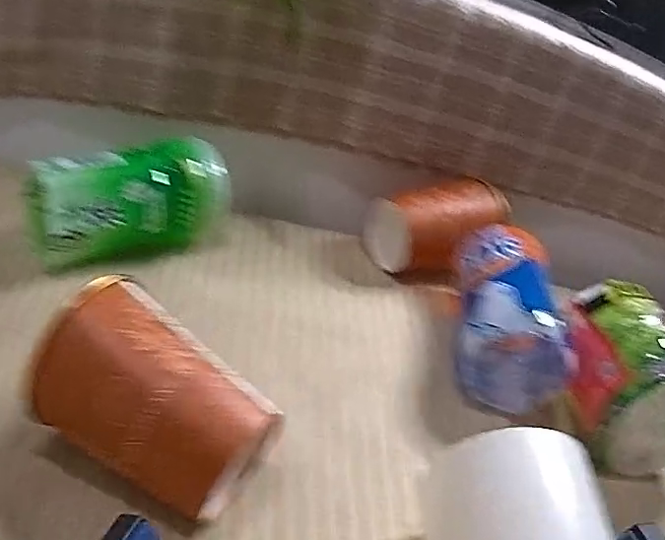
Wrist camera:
Let me know the depth of the orange paper cup at (148, 394). In centimeters, please. No need to be exact. Format: JSON

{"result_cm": 20}

At what distance from the camera does the green jar at (650, 379) appear (centimeters)? No need to be exact. Format: JSON

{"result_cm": 28}

distance from camera to the spot at (500, 260) (centimeters)? No need to be exact. Format: JSON

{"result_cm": 36}

how far away is the green can at (128, 212) from the camera in this shot
In centimeters, please. No need to be exact. Format: JSON

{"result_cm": 33}

I need the depth offset of the checked backrest at (281, 54) relative to the blue bottle at (507, 320), please. In centimeters, please. No need to be exact. Format: JSON

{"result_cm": 9}

Range to the spot at (109, 67) (centimeters)? No need to be exact. Format: JSON

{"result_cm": 38}

